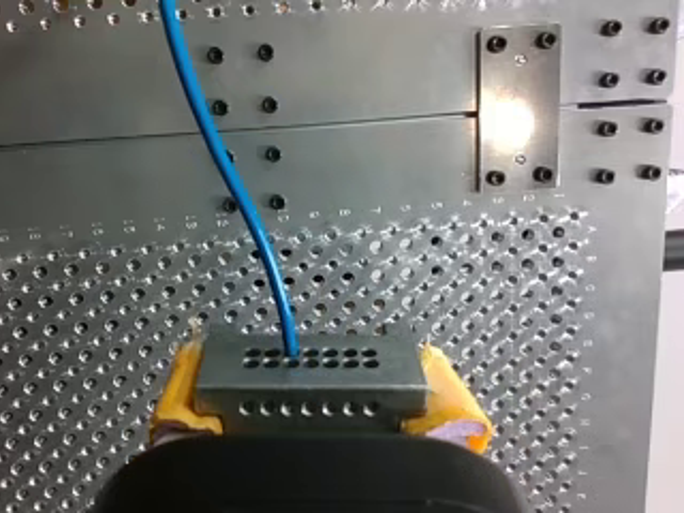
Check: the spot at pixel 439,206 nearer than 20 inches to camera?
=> Yes.
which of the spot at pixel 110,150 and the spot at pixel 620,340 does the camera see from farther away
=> Looks like the spot at pixel 620,340.
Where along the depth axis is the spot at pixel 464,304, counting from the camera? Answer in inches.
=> That's 17.4 inches.
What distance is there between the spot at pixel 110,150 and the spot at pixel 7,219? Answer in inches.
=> ~3.1 inches
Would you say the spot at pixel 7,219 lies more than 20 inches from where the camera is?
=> No.
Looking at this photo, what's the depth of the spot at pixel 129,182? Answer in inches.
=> Looks like 15.8 inches.
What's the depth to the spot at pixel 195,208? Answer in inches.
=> About 16.1 inches.
